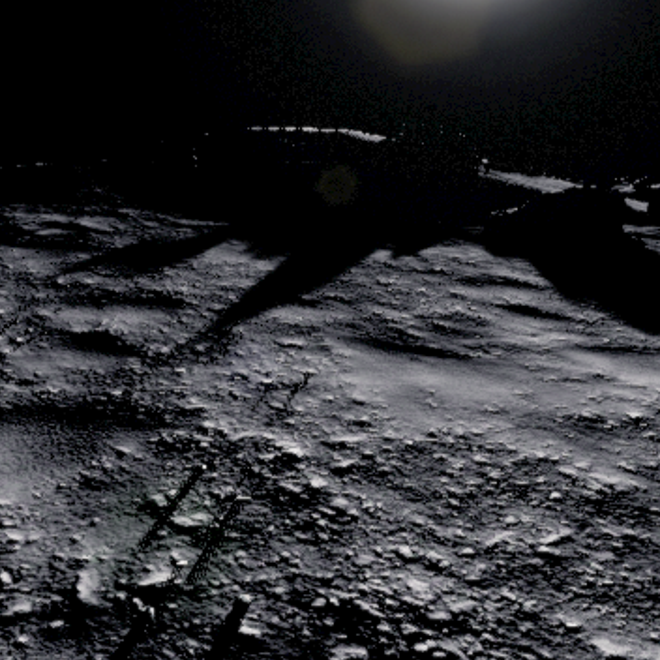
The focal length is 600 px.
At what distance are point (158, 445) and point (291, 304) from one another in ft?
8.95

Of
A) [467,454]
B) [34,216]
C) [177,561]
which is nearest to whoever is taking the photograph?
[177,561]

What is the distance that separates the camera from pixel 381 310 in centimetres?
581

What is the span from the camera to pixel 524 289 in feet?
22.8

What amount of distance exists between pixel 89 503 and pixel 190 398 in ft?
3.71

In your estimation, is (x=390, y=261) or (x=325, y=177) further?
(x=325, y=177)

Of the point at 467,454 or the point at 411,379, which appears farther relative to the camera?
the point at 411,379

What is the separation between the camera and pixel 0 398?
3.57 metres

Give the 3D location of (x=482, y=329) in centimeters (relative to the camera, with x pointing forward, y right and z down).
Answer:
(557, 137, -4)

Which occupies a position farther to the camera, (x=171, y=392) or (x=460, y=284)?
(x=460, y=284)

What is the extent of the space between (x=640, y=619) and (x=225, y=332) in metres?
3.42

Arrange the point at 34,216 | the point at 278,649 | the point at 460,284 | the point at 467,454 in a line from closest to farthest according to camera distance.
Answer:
the point at 278,649 → the point at 467,454 → the point at 460,284 → the point at 34,216

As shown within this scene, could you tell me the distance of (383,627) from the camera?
84.4 inches

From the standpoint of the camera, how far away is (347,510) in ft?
8.98

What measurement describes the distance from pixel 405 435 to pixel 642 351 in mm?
2784

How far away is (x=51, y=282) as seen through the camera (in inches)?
224

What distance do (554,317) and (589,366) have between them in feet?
4.94

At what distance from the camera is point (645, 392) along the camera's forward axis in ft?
13.6

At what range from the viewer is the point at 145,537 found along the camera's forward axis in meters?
2.49

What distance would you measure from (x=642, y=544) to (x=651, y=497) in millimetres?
397

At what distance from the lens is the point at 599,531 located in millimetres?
2688

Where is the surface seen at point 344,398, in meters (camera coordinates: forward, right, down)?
(3.82, 0.08, 0.41)

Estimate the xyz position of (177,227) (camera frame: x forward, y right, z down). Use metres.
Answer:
(8.48, -2.23, -1.51)
